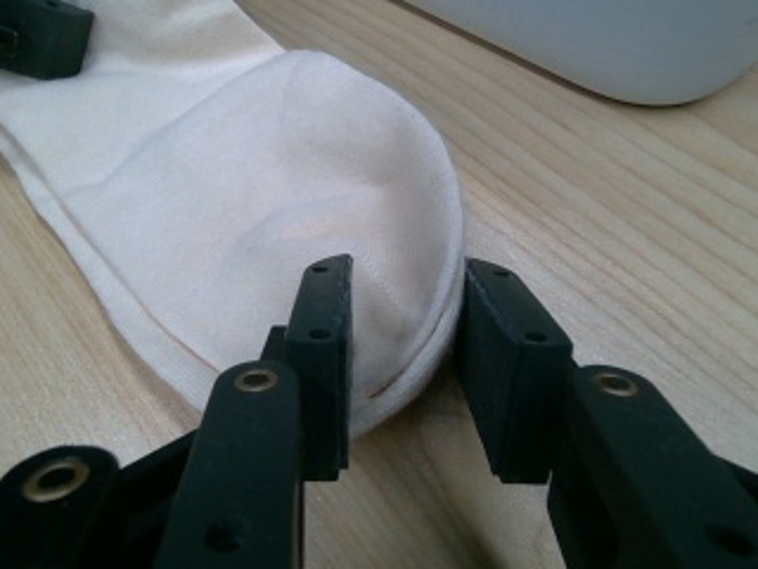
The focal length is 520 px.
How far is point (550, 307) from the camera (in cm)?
11.3
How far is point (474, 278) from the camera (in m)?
0.089
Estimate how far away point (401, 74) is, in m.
0.156
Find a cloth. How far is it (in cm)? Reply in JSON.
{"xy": [219, 160], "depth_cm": 12.5}
